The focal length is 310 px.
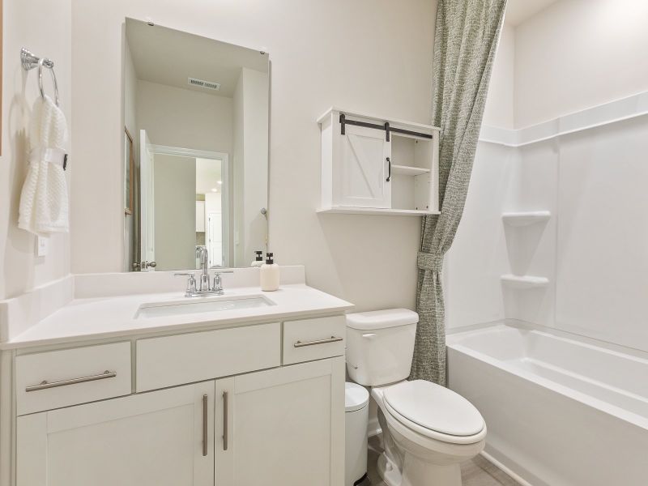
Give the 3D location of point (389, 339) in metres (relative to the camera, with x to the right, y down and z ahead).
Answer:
(0.35, 0.52, 1.68)

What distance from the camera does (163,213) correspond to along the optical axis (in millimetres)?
1446

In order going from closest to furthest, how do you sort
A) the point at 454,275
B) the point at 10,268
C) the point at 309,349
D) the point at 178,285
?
the point at 10,268 < the point at 309,349 < the point at 178,285 < the point at 454,275

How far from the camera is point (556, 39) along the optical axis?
221cm

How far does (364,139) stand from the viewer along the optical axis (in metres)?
1.73

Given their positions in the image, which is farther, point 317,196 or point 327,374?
point 317,196

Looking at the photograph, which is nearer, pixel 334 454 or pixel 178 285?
pixel 334 454

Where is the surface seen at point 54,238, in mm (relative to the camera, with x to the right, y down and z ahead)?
(-955, -16, 1114)

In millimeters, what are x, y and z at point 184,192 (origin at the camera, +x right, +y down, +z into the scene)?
(-657, -238, 1478)

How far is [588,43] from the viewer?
204cm

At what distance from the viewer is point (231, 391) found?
1.01m

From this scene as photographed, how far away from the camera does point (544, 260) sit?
2.25 m

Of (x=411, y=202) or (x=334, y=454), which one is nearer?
(x=334, y=454)

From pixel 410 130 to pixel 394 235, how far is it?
0.64 m

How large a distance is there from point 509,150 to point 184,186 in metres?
2.34

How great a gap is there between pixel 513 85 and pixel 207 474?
3103 millimetres

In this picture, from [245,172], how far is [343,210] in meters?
0.53

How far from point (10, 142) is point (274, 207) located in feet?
3.27

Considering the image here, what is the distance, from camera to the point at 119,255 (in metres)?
1.36

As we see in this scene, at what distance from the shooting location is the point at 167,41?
144 centimetres

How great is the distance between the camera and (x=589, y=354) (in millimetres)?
1942

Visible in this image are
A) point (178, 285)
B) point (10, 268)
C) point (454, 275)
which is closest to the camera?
point (10, 268)

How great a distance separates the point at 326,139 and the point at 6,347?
147cm
